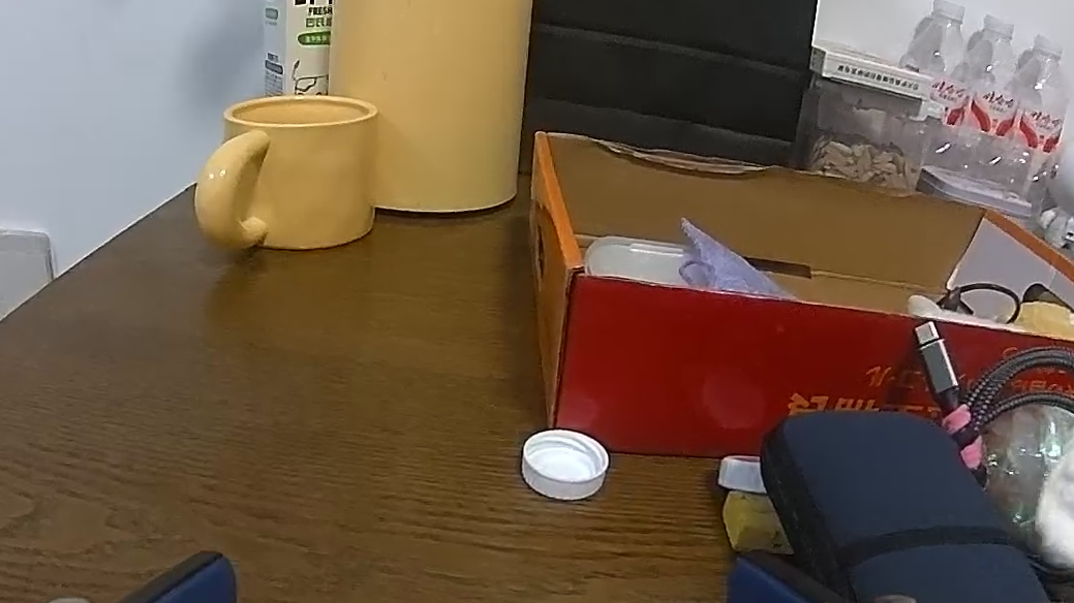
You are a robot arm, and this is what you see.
**Question:** To find the yellow mug in a copy of this photo rotated 180 degrees, should you look on the right or left?
A) right B) left
**Answer:** A

**Question:** To look directly at the yellow mug, should a person facing the camera head-on turn right or left?
A) right B) left
**Answer:** A

**Question:** To make the yellow thermos jug as far from the camera as the white bottle cap at pixel (x=565, y=463), which way would the yellow thermos jug need to move, toward the camera or away from the camera?
A) toward the camera B) away from the camera
**Answer:** A

**Question:** If I'm setting the white bottle cap at pixel (x=565, y=463) down, will it need less room than the yellow mug?
A) yes B) no
**Answer:** A

